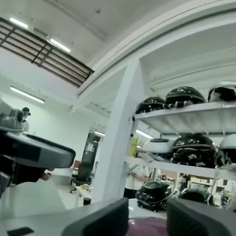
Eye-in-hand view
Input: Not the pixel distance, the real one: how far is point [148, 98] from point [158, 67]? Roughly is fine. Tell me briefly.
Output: It comes to 0.6 meters.
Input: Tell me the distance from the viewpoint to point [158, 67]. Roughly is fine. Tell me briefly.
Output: Estimated at 1.4 meters.
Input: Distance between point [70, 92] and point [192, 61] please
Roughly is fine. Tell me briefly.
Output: That's roughly 3.2 meters.
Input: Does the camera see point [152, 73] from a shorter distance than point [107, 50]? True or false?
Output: true
